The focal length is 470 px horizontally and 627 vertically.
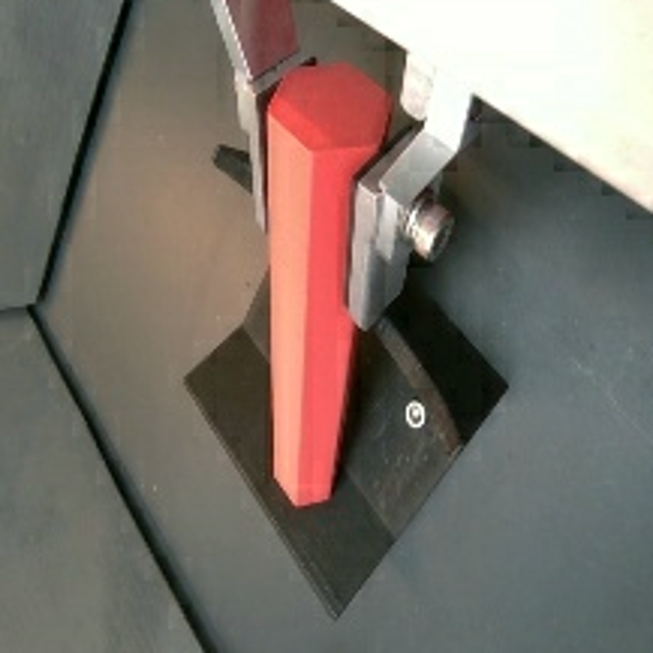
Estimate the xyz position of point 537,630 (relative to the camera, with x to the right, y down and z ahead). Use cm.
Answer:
(9.1, 9.9, 20.4)

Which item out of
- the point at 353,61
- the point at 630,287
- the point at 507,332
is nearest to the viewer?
the point at 630,287

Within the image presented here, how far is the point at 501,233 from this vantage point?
20.1 cm

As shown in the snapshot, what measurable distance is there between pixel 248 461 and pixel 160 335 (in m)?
0.114

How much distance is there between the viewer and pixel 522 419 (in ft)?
0.662

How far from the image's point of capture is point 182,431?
30.7cm

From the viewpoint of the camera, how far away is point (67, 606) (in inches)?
11.94

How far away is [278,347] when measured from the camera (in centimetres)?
16.7

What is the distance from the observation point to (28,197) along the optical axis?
0.338 meters

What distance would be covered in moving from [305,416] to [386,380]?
2.27 inches

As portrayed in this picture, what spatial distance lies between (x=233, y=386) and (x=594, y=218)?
17.5cm

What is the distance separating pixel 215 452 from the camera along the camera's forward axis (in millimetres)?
293

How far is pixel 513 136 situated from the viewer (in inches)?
7.74

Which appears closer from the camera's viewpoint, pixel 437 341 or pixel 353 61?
pixel 437 341

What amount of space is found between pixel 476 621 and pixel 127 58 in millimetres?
323

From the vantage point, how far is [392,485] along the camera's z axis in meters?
0.226

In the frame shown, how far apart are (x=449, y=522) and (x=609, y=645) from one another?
2.73 inches

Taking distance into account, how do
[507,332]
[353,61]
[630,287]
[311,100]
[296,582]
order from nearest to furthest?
[311,100], [630,287], [507,332], [353,61], [296,582]

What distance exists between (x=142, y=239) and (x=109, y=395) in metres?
0.097

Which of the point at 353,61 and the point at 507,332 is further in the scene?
the point at 353,61

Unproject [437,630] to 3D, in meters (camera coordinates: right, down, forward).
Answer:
(0.054, 0.111, 0.227)

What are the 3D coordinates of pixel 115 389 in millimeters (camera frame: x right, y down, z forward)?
(-156, 35, 339)

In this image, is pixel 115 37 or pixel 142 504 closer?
pixel 115 37
